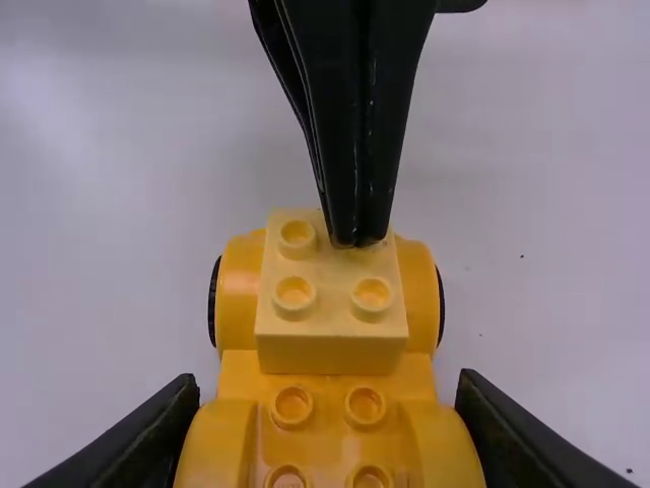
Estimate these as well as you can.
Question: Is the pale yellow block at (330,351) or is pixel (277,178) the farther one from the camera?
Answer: pixel (277,178)

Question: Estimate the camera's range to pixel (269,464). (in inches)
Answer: 3.2

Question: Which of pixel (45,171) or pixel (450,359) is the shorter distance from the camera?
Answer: pixel (450,359)

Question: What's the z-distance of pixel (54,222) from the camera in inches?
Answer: 6.1

